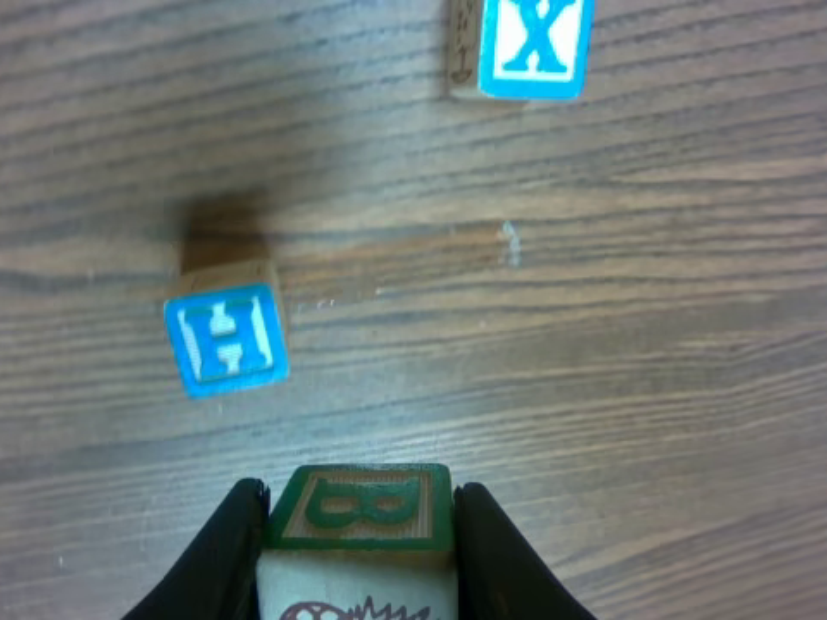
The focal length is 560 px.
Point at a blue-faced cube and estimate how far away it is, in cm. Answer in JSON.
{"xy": [519, 40], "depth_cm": 14.3}
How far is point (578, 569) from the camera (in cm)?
25.1
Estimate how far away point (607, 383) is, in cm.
22.0
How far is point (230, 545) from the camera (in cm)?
7.1
